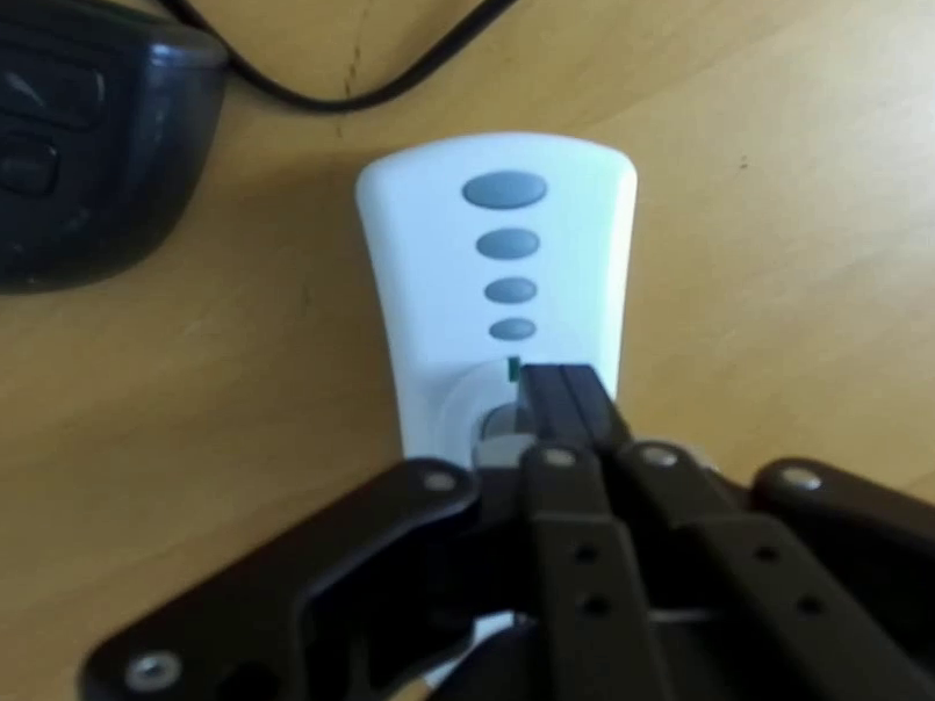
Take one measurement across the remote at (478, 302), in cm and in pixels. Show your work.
True size ≈ 5.4 cm
Opposite edges: (384, 320), (626, 275)
Size in the image = √((626 − 384)² + (320 − 275)²) = 246 px
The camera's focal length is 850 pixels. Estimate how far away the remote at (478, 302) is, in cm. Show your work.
Distance from the camera = focal length × true size / size in the image = 850 × 5.4 / 246 = 18.7 cm
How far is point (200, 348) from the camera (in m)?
0.210
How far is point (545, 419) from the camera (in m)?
0.143
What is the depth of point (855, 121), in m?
0.213
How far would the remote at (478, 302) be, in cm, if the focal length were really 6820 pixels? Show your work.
Distance from the camera = focal length × true size / size in the image = 6820 × 5.4 / 246 = 149.7 cm
